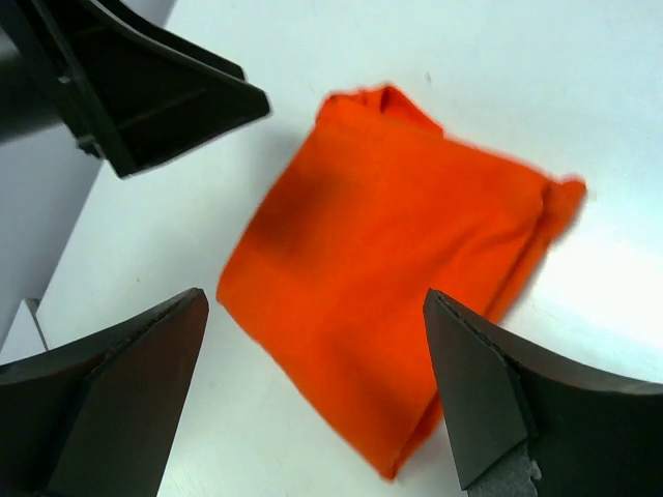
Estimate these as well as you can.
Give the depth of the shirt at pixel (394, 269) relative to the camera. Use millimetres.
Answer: Close to 269 mm.
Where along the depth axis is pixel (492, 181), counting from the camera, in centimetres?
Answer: Its depth is about 24.2 cm.
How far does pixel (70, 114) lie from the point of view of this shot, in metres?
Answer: I'd say 0.196 m.
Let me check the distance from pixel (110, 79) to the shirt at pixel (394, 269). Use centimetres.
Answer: I get 18.9 cm.
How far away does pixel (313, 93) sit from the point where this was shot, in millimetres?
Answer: Depth: 387 mm.
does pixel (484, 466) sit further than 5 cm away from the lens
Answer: yes
